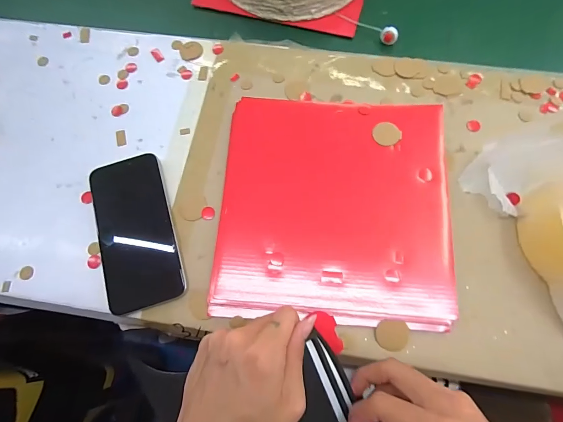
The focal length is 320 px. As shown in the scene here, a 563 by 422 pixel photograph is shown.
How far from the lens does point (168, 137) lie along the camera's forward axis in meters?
0.369

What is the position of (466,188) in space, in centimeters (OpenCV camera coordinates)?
(19.0, -2.3, 32.9)

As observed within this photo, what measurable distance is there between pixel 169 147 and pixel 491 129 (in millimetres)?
356

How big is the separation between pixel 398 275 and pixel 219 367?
7.04 inches

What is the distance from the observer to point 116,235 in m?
0.322

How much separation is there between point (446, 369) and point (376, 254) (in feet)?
0.386

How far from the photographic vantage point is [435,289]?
29.2cm

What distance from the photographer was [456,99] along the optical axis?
36.3cm

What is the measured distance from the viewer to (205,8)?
1.425ft

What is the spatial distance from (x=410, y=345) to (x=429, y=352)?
0.019 m

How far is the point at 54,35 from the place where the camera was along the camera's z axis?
41.5 cm

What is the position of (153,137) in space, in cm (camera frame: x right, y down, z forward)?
(-14.8, -8.4, 36.9)

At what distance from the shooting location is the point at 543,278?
300 mm

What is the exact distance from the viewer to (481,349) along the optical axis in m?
0.293

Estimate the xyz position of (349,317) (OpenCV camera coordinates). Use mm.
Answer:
(63, 98, 294)

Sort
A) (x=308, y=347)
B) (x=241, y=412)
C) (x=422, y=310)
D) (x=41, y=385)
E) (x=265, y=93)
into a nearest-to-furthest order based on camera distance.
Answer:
1. (x=241, y=412)
2. (x=308, y=347)
3. (x=422, y=310)
4. (x=265, y=93)
5. (x=41, y=385)

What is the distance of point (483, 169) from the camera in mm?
322

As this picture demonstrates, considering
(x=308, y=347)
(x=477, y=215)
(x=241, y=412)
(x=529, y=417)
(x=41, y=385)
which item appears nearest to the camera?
(x=241, y=412)

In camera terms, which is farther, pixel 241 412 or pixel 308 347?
pixel 308 347

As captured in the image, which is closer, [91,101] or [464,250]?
[464,250]

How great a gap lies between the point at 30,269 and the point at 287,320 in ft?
0.921

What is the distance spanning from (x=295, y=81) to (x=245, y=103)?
0.069 meters

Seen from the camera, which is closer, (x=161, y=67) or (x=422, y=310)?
(x=422, y=310)
